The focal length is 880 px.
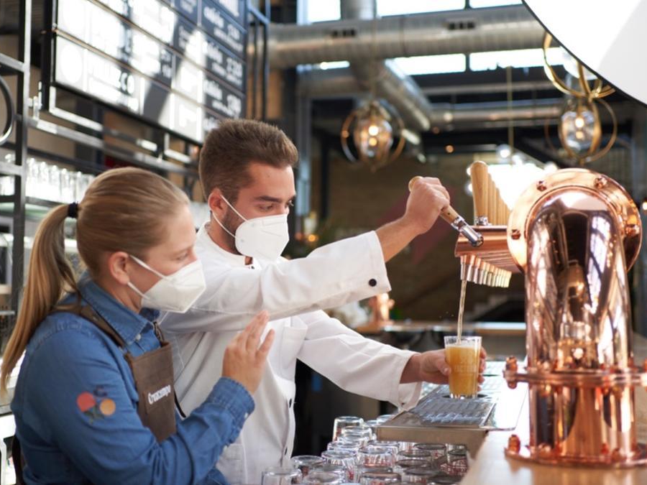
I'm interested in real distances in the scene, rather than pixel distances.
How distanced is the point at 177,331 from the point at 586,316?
102 centimetres

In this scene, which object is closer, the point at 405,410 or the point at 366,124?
the point at 405,410

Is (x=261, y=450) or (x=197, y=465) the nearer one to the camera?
(x=197, y=465)

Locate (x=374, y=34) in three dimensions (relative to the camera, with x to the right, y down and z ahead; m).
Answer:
(0.48, -1.96, 8.29)

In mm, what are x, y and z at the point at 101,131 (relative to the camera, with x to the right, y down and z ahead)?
(-1114, -556, 4379)

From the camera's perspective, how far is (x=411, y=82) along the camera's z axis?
36.3 feet

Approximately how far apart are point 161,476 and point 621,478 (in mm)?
694

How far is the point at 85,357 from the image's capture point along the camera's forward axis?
1.38 meters

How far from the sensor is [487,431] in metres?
1.62

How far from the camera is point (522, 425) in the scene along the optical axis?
165 centimetres

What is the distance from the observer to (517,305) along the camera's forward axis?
17.1 meters

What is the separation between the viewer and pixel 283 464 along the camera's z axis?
6.54 feet

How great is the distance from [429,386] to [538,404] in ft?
6.39

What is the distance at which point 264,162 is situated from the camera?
6.63 feet

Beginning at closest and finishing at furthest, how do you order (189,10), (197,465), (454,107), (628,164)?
(197,465)
(189,10)
(454,107)
(628,164)

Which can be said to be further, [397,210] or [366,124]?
[397,210]

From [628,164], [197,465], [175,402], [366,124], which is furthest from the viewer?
[628,164]

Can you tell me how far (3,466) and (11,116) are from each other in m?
1.56

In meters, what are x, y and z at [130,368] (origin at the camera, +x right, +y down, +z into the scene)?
(-0.33, 0.22, 1.49)

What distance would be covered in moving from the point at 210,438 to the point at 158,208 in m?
0.41

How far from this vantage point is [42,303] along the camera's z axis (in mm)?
1536

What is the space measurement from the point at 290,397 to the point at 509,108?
10759 millimetres

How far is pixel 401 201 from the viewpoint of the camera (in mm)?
17217
